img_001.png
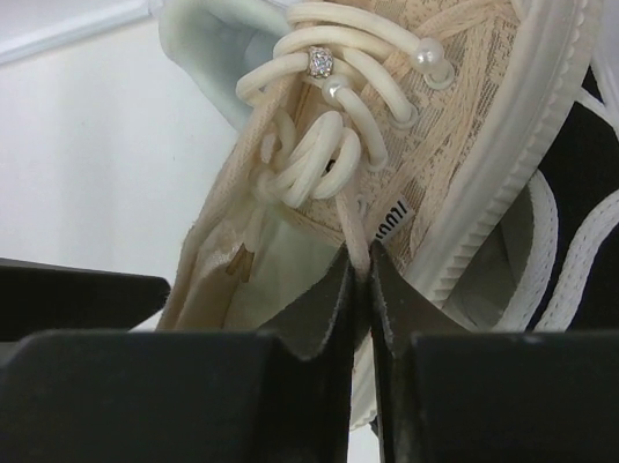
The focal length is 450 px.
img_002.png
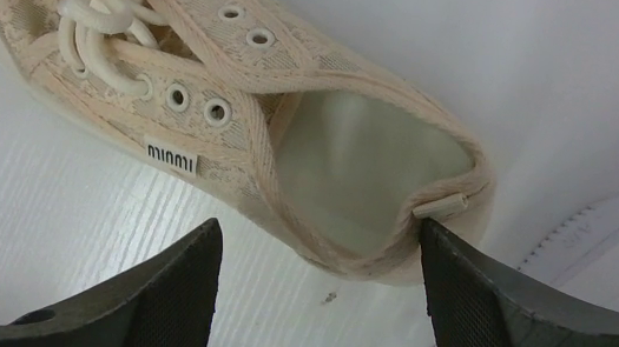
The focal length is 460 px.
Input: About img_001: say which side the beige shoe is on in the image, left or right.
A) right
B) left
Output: A)
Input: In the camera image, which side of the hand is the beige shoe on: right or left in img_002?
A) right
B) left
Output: B)
